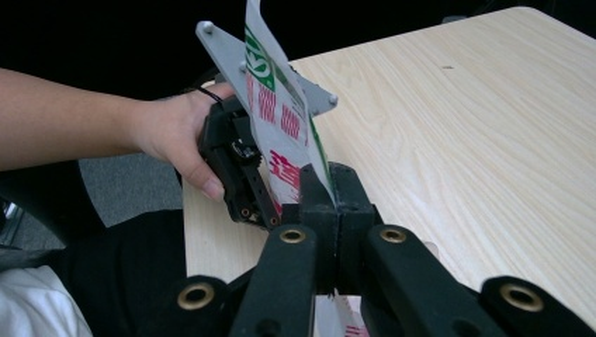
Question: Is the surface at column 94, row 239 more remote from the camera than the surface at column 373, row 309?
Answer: Yes

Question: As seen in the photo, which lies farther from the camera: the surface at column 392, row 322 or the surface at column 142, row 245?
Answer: The surface at column 142, row 245

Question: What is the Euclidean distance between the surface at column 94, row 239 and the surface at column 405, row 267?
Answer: 0.422 meters

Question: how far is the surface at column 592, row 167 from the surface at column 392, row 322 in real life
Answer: 0.361 meters

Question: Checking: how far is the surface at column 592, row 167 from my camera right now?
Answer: 0.302 meters

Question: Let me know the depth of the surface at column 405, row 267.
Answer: 0.062 meters

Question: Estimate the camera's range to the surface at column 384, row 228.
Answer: 0.076 meters

